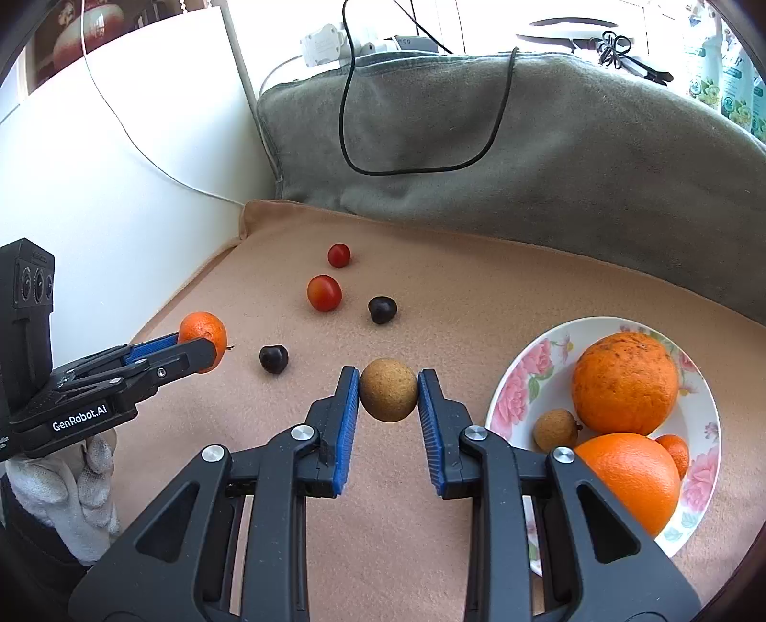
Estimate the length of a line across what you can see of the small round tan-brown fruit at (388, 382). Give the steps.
Actual size ~ 2.7 cm
Edge pixels: (388, 358), (388, 423)
Apparent size = 423 - 358 = 65 px
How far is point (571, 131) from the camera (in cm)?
16.1
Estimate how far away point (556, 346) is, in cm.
17.1
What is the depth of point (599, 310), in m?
0.205
